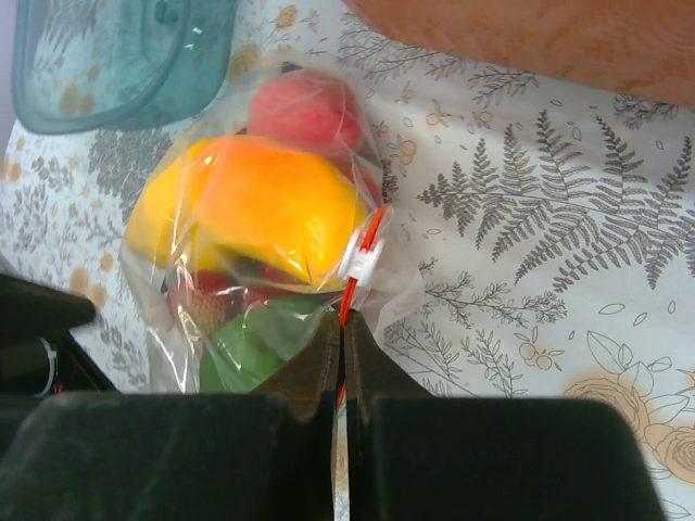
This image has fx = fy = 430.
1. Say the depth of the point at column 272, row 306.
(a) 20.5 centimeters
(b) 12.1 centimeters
a
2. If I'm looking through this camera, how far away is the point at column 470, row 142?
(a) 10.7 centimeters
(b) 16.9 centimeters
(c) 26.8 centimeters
c
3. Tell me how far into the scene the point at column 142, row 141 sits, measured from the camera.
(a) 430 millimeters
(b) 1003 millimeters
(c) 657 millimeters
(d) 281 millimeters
a
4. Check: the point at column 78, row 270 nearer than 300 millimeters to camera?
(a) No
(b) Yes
a
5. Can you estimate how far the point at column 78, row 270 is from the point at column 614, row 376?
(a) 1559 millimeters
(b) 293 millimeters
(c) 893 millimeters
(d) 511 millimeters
d
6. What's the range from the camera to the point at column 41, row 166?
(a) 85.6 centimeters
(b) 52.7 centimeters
b
